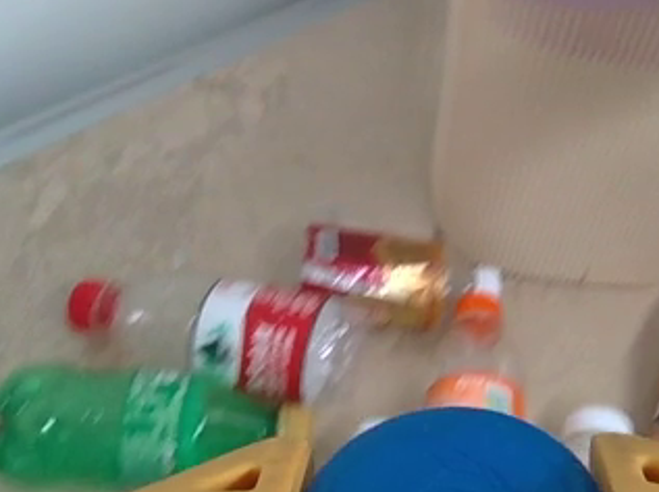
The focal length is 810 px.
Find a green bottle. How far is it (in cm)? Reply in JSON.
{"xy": [96, 426], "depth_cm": 39.8}
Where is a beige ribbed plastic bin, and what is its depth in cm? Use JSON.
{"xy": [618, 79], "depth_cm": 46.2}
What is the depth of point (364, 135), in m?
0.68
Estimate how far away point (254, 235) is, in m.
0.58
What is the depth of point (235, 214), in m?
0.59
